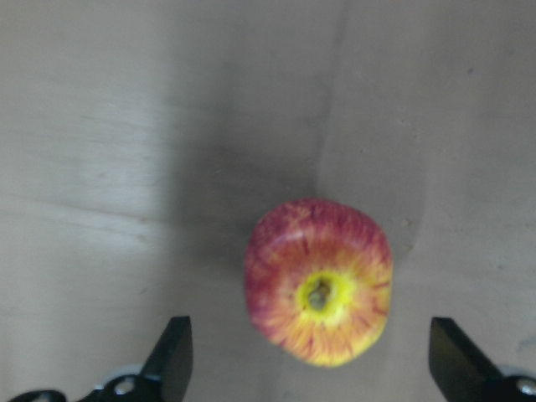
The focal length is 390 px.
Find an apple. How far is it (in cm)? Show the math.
Pixel: (319, 259)
Edges: (310, 363), (324, 200)
Size in the image = sqrt((324 - 310)^2 + (363 - 200)^2) = 164 px
Physical size: about 8.1 cm
Distance = focal length * physical size / size in the image = 390 * 8.1 / 164 = 19.3 cm
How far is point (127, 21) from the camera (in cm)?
22.1
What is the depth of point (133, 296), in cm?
26.9
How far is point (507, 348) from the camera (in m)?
0.266
